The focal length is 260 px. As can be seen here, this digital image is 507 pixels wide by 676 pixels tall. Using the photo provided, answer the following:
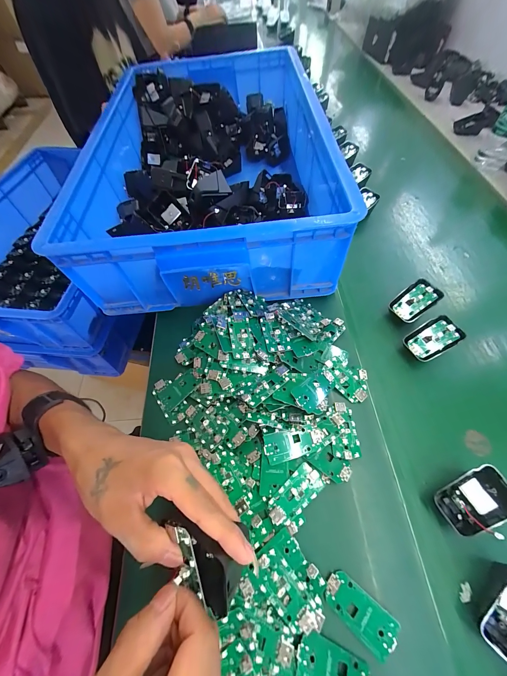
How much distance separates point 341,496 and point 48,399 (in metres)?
0.326

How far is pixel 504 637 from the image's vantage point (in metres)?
0.225

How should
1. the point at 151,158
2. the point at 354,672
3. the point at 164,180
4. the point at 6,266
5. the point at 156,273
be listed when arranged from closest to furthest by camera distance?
the point at 354,672, the point at 156,273, the point at 164,180, the point at 151,158, the point at 6,266

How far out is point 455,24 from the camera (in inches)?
37.60

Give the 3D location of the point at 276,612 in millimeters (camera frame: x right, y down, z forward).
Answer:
(21, 249, 236)

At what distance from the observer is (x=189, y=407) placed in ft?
1.107

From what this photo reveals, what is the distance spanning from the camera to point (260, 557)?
25.2 centimetres

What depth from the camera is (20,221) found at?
77.6cm

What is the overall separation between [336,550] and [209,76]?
1.007 m

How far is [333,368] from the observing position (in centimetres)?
34.0

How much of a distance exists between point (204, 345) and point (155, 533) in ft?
0.662

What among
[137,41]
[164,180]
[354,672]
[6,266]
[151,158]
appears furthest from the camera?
[137,41]

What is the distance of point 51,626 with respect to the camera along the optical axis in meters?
0.284

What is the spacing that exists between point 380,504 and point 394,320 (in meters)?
0.259

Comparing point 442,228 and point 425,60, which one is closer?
point 442,228

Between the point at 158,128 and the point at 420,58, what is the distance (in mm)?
1129

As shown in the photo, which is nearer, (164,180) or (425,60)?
(164,180)

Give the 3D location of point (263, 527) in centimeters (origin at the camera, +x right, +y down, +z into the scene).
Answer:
(1.0, 19.3, 26.6)

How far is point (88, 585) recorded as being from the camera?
308 millimetres

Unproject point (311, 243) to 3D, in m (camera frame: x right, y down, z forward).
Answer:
(0.072, -0.119, 0.326)

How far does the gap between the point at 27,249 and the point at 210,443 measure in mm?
820

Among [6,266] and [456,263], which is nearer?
[456,263]

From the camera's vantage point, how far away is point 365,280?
476 millimetres
